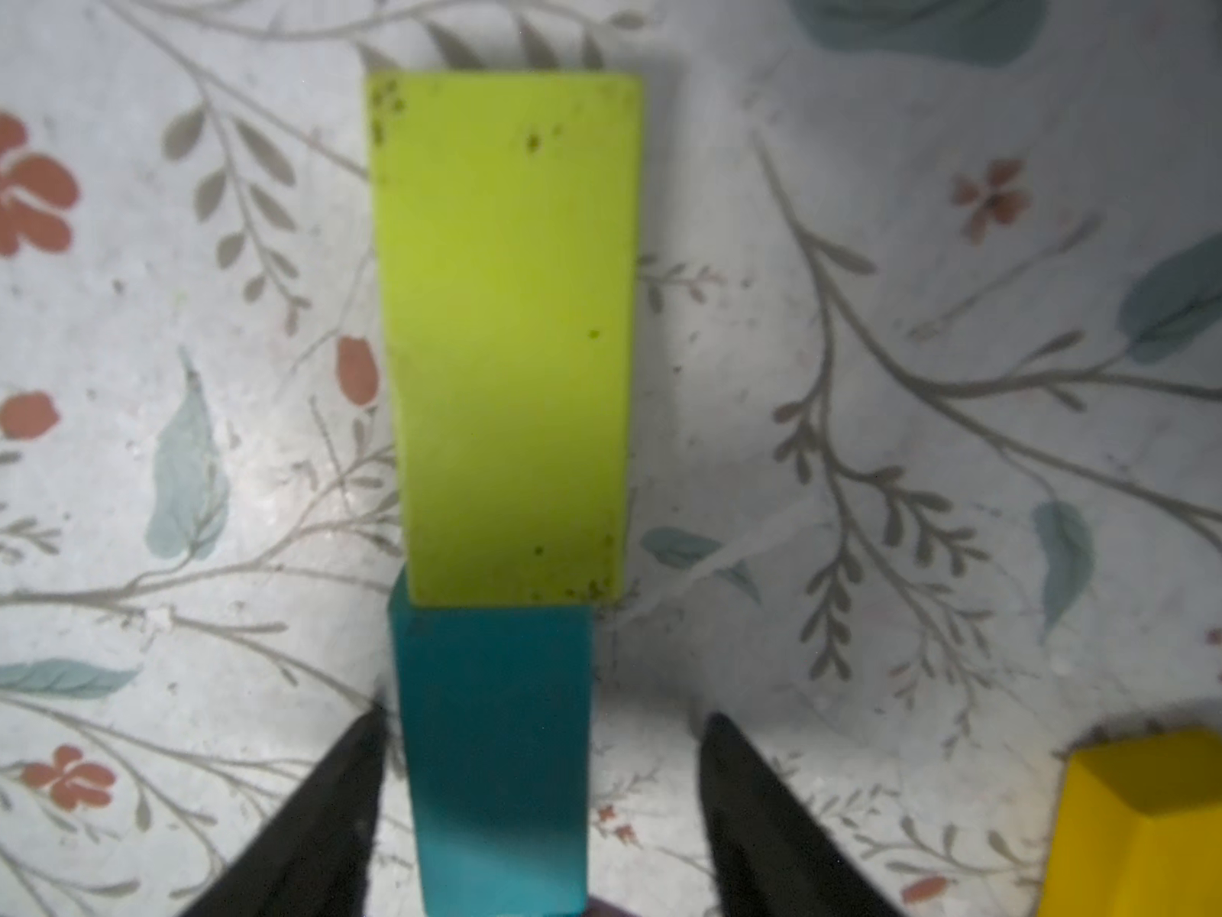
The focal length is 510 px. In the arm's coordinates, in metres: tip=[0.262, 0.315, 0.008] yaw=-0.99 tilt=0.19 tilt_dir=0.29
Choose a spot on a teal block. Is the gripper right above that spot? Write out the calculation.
Teal block: pixel (495, 755)
Where the gripper would land: (549, 742)
Gap right in the image ~ -0.010 m
Gap up in the image ~ 0.011 m, ignoring height (the point only appears below the landing spot because of the viewpoint)
Image right, in the arm's axes = (cos(yaw), sin(yaw)) = (cos(-0.99), sin(-0.99)) = (0.549, -0.836)
Image up, in the arm's axes = (-sin(yaw), cos(yaw)) = (0.836, 0.549)
Move = gap right * image right + gap up * image up = -0.010 * (0.549, -0.836) + 0.011 * (0.836, 0.549) = (0.004, 0.014) m
Goal = tip + move = (0.262, 0.315) + (0.004, 0.014) = (0.266, 0.329) m
Length of the move = sqrt(0.004**2 + 0.014**2) = 0.015 m
Lined up (within 0.02 m)? 0.015 < 0.02, so yes
